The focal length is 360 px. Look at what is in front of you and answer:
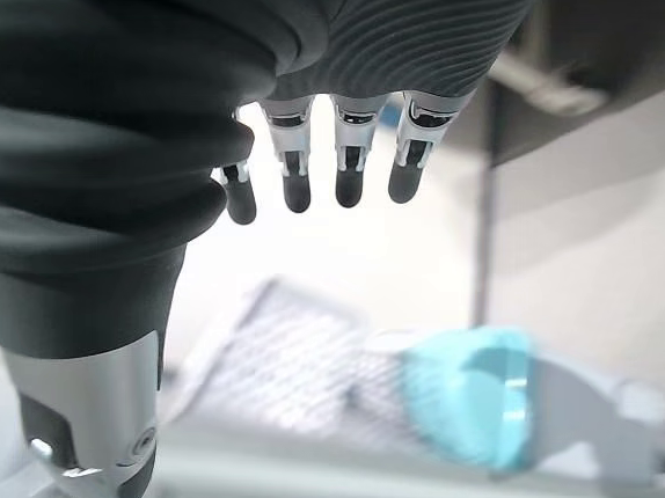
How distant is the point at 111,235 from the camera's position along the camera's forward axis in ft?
0.156

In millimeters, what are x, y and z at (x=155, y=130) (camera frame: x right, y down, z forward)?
(-23, -15, 46)

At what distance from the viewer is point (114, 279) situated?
0.051 m

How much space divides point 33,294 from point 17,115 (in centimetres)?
2.3

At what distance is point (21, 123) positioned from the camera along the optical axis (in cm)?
3.8

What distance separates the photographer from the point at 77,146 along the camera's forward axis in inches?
1.58

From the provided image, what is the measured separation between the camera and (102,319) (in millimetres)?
52

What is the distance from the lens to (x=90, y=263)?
0.047 metres

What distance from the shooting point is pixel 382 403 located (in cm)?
37.7

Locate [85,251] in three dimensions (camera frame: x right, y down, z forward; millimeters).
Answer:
(-32, 0, 46)

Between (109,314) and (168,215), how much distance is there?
0.017 m

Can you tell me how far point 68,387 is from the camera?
5.5 cm

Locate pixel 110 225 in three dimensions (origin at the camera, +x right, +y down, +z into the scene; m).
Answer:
(-0.030, -0.003, 0.048)

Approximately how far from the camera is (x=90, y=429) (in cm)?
6.0
